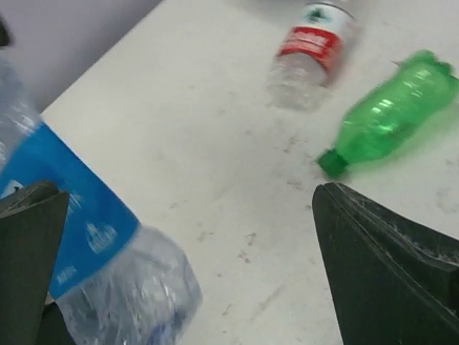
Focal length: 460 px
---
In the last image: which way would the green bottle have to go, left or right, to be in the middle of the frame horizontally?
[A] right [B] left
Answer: [B]
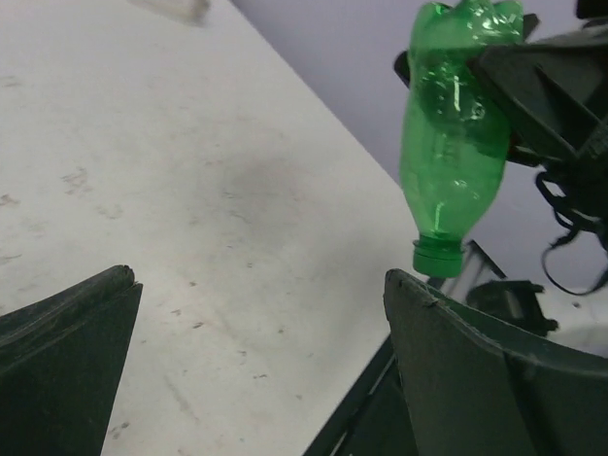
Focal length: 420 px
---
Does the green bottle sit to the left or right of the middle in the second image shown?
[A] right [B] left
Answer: [A]
